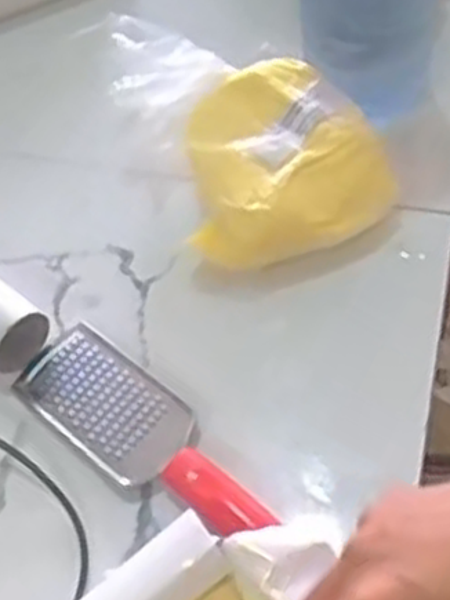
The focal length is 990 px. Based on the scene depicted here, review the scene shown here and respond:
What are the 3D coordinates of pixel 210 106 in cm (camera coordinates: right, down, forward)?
(-0.9, -12.4, 62.6)

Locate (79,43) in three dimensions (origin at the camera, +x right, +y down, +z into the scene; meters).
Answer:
(-0.120, -0.211, 0.802)

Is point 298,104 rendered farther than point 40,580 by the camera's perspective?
Yes

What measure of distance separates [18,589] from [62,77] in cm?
44.2

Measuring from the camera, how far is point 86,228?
0.643 metres

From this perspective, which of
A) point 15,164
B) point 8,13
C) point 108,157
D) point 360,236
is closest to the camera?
point 360,236

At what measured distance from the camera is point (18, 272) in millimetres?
629

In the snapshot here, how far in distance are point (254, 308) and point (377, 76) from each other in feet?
0.546

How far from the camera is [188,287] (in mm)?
602

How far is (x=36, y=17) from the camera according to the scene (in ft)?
2.558

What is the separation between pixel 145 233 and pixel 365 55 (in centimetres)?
18.0

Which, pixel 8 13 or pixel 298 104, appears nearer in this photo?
pixel 298 104

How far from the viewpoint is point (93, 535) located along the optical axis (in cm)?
53.3

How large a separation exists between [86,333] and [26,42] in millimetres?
306

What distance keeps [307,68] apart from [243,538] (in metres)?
0.298

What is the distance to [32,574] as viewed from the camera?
0.528 metres

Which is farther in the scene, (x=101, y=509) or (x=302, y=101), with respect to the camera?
(x=302, y=101)

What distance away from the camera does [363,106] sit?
0.640 meters

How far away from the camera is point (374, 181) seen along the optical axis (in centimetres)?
58.9

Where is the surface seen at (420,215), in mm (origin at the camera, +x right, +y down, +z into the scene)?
(122, -52, 607)

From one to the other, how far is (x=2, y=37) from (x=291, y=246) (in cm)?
34.1

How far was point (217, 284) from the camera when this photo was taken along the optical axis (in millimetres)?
601

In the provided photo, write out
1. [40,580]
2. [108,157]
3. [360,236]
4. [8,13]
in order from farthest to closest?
[108,157] → [8,13] → [360,236] → [40,580]
